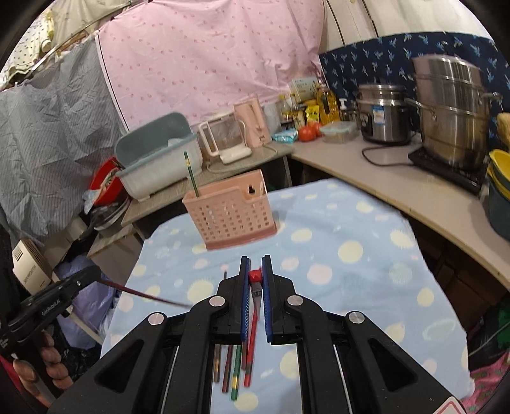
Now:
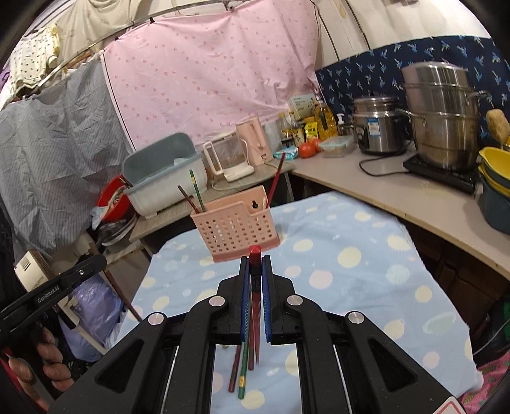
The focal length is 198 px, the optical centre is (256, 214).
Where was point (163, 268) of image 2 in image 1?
[154, 255]
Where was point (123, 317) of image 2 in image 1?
[116, 303]
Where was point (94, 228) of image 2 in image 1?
[86, 212]
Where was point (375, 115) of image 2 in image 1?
[381, 102]
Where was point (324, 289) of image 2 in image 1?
[323, 285]
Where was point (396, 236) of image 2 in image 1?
[399, 232]
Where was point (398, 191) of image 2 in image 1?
[402, 184]
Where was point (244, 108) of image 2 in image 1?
[243, 88]
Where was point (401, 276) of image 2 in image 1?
[404, 276]
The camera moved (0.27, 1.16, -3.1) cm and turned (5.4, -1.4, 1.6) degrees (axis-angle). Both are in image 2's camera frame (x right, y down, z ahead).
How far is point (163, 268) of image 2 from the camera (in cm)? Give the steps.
In image 1: (154, 255)
Lens distortion: too large to triangulate
Estimated depth ≈ 55.3 cm
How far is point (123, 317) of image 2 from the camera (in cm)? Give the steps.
In image 1: (116, 303)
Lens distortion: too large to triangulate
Estimated depth ≈ 83.2 cm
